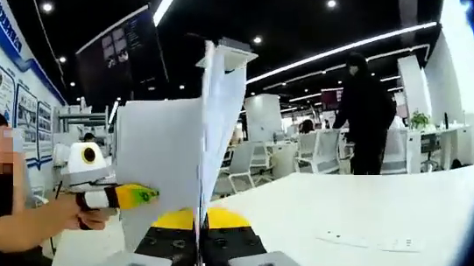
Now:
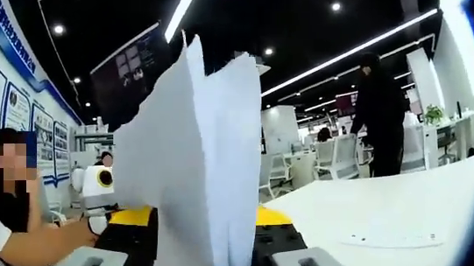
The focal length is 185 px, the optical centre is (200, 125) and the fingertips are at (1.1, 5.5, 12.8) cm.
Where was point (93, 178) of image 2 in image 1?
[77, 154]
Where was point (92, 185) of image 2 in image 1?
[77, 161]
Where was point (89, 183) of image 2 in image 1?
[74, 159]
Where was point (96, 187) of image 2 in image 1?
[81, 164]
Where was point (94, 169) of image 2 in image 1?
[78, 145]
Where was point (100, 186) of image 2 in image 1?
[84, 163]
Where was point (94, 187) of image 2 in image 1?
[78, 164]
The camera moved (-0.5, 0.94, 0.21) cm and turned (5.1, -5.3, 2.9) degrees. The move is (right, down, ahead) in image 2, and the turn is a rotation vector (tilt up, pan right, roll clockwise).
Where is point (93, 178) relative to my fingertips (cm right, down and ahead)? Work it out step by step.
Same point in image 1: (77, 154)
Lens distortion: too large to triangulate
Estimated depth ≈ 22.9 cm
Right of the camera ≈ -15.6 cm
Down from the camera ≈ 7.7 cm
Offset = (right, down, depth) − fingertips = (-15.6, 7.7, 22.9) − (1.1, 5.5, 12.8) = (-16.7, 2.2, 10.1) cm
Between the fingers? no
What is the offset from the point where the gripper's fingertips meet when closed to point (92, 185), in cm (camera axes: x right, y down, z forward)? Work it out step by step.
Same point in image 1: (77, 161)
Lens distortion: too large to triangulate
Estimated depth ≈ 22.3 cm
Right of the camera ≈ -15.5 cm
Down from the camera ≈ 8.6 cm
Offset = (right, down, depth) − fingertips = (-15.5, 8.6, 22.3) − (1.1, 5.5, 12.8) = (-16.6, 3.1, 9.5) cm
Between the fingers? no
